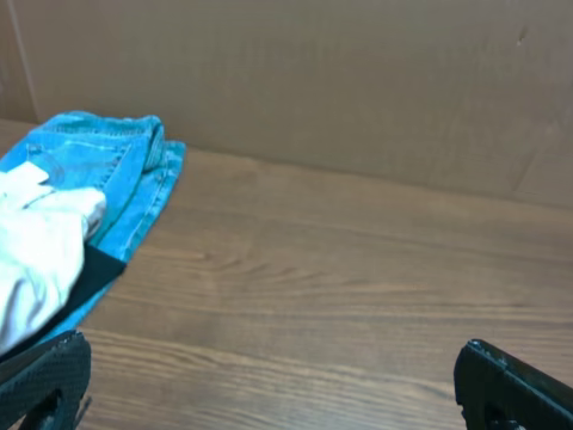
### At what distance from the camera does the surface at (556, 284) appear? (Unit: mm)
Approx. 483 millimeters.

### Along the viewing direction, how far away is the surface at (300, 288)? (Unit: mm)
Approx. 411 millimeters.

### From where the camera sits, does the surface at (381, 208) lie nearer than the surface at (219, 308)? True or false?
False.

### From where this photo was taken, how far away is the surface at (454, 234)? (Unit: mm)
Approx. 540 millimeters.

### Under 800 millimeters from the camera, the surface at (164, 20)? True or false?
True.

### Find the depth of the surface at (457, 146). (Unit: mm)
Approx. 612 millimeters.

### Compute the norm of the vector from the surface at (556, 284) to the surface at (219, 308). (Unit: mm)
Approx. 414 millimeters.

